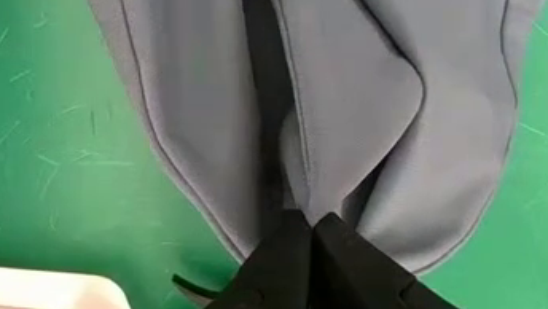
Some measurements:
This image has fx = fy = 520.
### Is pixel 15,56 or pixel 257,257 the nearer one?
pixel 257,257

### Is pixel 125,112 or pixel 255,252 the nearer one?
pixel 255,252

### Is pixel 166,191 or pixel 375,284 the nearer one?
pixel 375,284

